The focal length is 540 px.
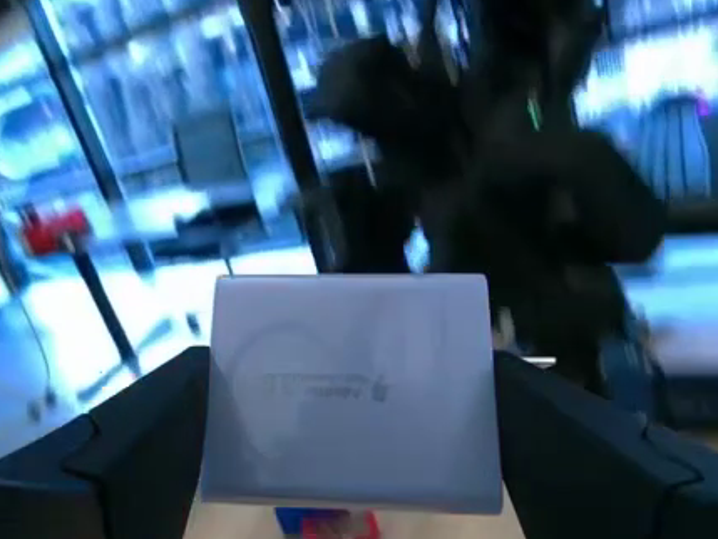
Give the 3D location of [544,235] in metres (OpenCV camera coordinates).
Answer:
(0.067, -0.012, 0.208)

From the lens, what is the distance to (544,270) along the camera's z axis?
21.8 centimetres

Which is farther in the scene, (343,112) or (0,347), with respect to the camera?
(0,347)

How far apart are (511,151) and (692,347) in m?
0.49

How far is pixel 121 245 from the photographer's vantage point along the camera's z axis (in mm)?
2040

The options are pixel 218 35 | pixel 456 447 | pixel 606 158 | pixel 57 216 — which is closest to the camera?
pixel 456 447

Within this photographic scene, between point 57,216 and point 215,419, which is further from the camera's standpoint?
point 57,216

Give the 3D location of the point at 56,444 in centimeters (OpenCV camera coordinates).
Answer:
(-3.7, 2.1, 6.1)

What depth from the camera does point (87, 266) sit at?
2.68 m

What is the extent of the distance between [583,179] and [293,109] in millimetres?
901

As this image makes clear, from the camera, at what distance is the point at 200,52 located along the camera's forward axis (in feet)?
10.79

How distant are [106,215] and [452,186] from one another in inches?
106.84

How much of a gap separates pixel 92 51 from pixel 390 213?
390.4cm

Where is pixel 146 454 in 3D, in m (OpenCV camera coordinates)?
(-0.028, 0.025, 0.069)

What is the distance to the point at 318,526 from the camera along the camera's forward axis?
0.45m

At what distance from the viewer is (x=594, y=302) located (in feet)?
1.54

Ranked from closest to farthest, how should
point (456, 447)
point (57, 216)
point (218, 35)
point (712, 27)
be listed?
point (456, 447), point (57, 216), point (712, 27), point (218, 35)

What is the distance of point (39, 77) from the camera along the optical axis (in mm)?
3590

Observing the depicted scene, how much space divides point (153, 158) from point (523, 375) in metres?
3.98

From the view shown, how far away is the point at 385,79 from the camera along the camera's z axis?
0.22 meters

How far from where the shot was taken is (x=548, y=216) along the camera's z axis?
0.667ft

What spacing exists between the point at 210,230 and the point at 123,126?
2.19 m

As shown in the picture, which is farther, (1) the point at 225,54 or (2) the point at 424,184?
(1) the point at 225,54
